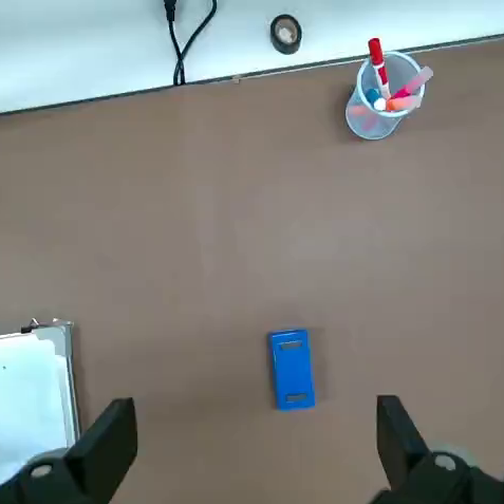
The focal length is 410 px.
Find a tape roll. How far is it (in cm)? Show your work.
Location: (286, 32)
Edge pixels: (269, 34), (301, 34)
Span in the image = 301 − 269 = 32 px
Real span ≈ 4.9 cm
Depth = focal length × real span ÷ span in the image = 410 × 4.9 ÷ 32 = 62.8 cm
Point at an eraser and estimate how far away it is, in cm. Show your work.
Location: (291, 368)
Edge pixels: (288, 330), (296, 409)
Span in the image = √((296 − 288)² + (409 − 330)²) = 79 px
Real span ≈ 11.1 cm
Depth = focal length × real span ÷ span in the image = 410 × 11.1 ÷ 79 = 57.6 cm
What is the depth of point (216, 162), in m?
0.62
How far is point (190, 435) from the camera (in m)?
0.59
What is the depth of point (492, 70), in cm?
63.6
